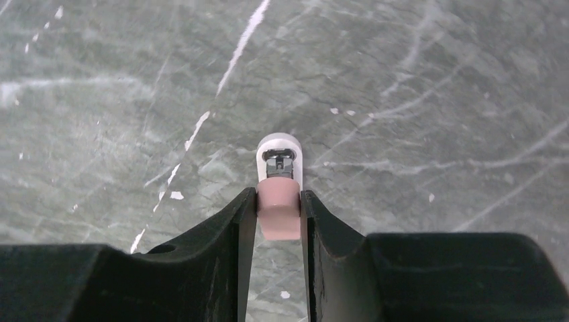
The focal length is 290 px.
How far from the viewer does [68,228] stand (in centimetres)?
20.8

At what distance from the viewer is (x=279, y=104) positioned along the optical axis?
0.18 meters

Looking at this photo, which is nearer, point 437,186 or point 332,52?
point 332,52

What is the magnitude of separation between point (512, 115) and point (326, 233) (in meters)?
0.18

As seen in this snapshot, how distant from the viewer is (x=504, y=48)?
0.579 feet

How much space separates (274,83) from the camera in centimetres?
18.1

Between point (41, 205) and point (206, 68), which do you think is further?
point (41, 205)

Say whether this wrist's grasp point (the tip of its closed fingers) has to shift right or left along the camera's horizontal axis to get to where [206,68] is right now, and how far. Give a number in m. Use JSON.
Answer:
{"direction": "left", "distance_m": 0.046}

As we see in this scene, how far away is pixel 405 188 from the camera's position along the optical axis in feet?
0.66

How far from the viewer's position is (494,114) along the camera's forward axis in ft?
0.62

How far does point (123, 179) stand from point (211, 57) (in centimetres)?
10.3

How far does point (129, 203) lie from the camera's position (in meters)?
0.20

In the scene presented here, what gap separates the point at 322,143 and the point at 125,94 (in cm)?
12.9

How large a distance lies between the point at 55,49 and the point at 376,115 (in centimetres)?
20.2

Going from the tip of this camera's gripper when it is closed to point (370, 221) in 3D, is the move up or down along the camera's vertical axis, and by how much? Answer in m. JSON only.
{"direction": "down", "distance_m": 0.026}

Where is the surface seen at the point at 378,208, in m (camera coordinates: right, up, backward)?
(0.063, -0.034, -0.205)

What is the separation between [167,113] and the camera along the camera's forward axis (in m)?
0.19

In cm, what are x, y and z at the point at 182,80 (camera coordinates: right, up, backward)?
(-6.7, 4.9, -18.0)

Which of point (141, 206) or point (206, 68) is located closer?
point (206, 68)

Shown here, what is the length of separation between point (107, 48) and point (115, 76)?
0.02m

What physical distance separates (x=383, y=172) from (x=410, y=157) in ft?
0.07

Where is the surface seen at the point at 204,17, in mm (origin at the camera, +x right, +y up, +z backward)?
(-50, 84, -170)

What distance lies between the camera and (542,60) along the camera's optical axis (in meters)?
0.18

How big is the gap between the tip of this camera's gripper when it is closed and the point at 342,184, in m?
0.07

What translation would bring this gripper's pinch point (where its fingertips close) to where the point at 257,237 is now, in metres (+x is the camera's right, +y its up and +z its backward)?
(-0.018, -0.037, -0.062)
